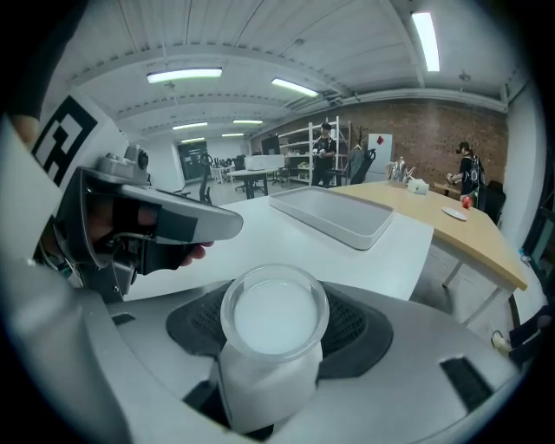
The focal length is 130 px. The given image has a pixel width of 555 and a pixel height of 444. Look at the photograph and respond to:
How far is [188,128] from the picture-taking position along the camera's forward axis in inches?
177.07

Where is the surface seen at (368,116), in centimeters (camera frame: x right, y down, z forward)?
(234.7, -259.7, 241.7)

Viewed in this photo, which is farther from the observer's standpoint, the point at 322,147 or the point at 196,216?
the point at 322,147

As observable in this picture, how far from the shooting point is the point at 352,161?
278.5 cm

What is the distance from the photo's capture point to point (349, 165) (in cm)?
296.4

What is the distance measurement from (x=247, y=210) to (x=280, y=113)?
5.76 m

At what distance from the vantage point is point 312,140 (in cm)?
350.7

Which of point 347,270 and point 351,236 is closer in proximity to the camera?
point 347,270

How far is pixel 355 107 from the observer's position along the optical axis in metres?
2.56

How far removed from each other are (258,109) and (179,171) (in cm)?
492.6

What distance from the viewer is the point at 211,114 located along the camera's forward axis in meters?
3.63

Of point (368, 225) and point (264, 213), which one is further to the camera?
point (264, 213)

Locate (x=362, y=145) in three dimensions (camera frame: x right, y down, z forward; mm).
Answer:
(2244, -1908, 2796)

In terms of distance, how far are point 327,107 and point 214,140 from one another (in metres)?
5.18

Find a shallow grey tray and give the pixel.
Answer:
(335,212)

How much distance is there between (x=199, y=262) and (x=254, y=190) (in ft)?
12.76

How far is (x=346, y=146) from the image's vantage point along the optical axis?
10.543 ft

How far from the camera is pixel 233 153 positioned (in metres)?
6.03

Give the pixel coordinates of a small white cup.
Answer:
(272, 316)
